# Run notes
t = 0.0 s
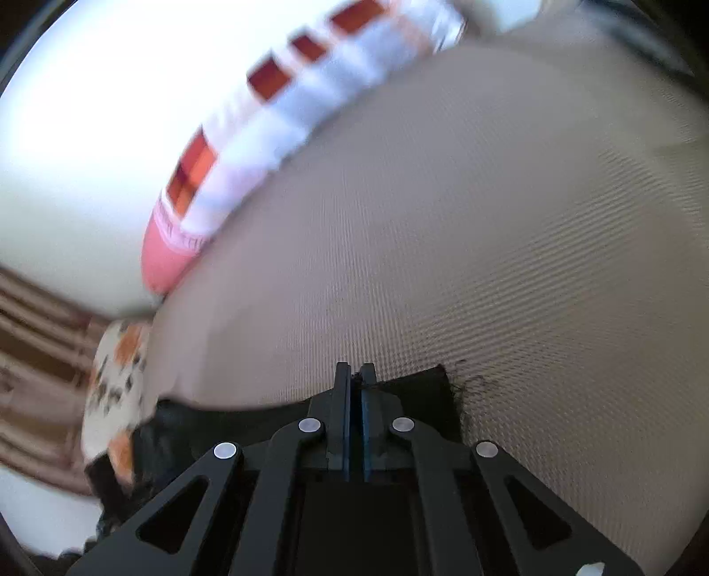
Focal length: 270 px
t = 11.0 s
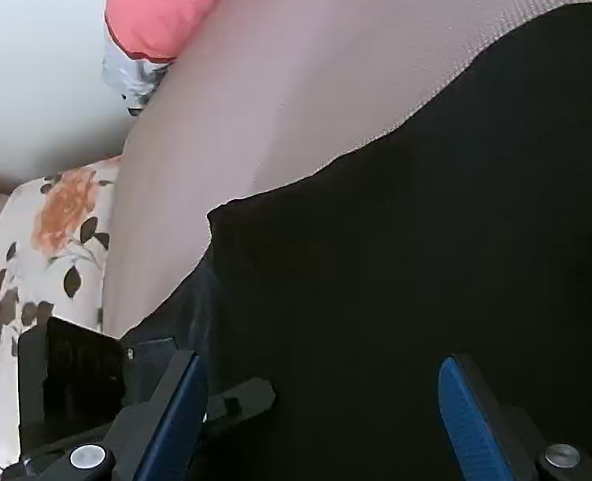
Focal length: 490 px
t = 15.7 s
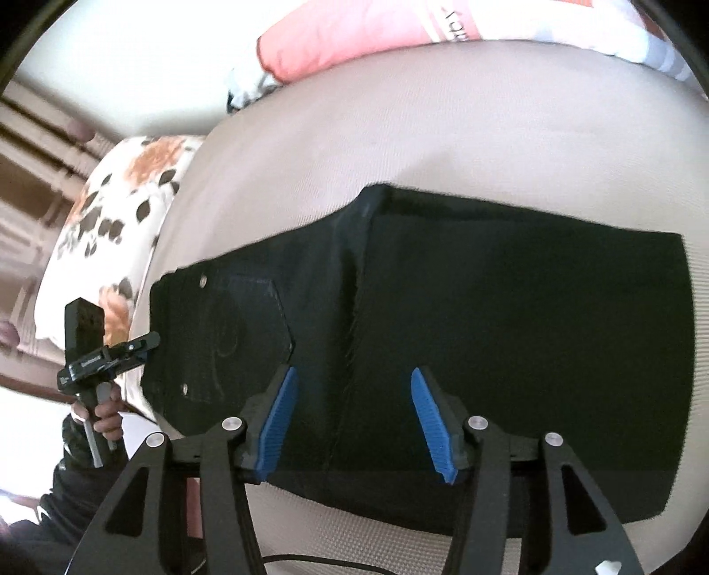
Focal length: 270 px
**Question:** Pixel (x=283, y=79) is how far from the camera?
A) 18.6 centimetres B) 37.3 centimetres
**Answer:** B)

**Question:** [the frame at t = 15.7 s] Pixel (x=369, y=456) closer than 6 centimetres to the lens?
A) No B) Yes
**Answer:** A)

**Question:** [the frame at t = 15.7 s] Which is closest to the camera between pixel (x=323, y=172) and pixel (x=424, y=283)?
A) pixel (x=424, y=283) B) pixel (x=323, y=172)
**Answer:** A)

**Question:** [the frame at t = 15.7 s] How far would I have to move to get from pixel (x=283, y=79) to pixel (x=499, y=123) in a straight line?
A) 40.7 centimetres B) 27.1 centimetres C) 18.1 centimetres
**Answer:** A)

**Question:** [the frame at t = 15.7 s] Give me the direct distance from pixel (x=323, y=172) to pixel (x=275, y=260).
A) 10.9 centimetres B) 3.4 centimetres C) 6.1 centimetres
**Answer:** A)

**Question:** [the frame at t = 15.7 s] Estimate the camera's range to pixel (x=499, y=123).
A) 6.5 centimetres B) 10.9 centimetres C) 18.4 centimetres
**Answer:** C)

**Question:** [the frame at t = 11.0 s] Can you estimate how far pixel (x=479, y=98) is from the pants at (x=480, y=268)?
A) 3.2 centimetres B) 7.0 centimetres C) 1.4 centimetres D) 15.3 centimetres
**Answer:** B)

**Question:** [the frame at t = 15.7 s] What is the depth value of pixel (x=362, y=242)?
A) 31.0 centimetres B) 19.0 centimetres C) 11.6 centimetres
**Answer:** B)

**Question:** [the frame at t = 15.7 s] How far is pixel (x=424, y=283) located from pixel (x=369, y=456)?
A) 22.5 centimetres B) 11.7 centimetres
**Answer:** B)

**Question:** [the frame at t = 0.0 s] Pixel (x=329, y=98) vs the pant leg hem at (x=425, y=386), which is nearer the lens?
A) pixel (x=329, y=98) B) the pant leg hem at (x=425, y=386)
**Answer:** B)

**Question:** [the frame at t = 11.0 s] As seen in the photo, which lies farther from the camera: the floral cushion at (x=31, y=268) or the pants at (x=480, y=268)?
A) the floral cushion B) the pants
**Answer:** A)

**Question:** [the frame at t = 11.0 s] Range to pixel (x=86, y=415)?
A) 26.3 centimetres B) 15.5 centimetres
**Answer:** A)

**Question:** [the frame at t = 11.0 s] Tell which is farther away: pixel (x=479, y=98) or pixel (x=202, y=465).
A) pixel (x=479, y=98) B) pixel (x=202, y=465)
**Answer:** B)

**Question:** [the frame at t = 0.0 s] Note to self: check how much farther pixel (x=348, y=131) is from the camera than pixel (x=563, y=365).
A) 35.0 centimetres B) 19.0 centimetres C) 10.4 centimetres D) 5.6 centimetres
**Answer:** B)

